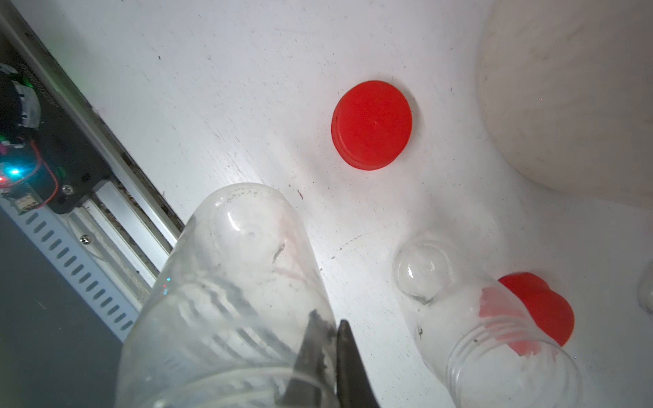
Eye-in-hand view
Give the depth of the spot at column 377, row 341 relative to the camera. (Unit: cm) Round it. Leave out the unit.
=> 25
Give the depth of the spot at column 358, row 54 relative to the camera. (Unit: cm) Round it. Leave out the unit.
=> 21
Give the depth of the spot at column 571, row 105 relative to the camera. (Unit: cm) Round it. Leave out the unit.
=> 13
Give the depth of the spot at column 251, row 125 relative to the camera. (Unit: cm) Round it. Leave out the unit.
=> 22
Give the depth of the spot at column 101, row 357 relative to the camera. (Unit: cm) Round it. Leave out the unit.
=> 26
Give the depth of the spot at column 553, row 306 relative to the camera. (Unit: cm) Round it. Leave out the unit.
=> 21
